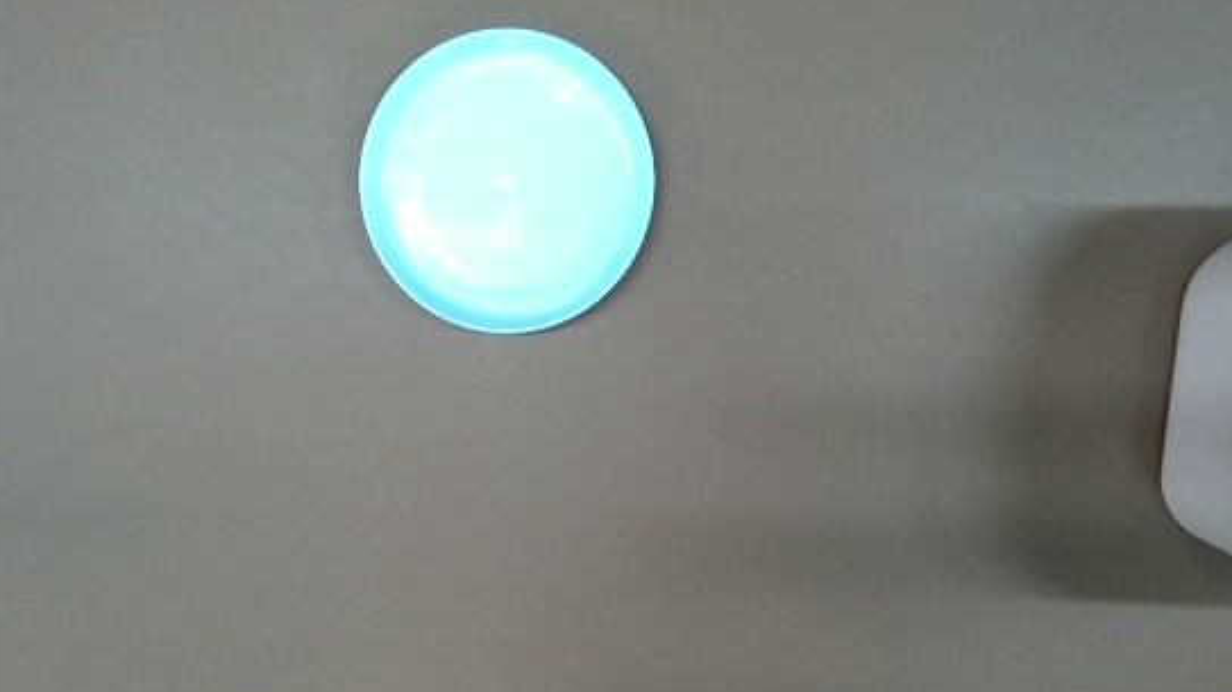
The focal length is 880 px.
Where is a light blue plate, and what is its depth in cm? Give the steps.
Position in the image: (504, 155)
Edges: (507, 30), (507, 332)
Apparent span = 332 - 30 = 302 px
Physical span ~ 18.5 cm
Distance = focal length * physical span / apparent span = 880 * 18.5 / 302 = 53.9 cm
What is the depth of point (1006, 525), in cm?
58.2
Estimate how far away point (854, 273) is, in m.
0.563
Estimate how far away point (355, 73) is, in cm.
56.0
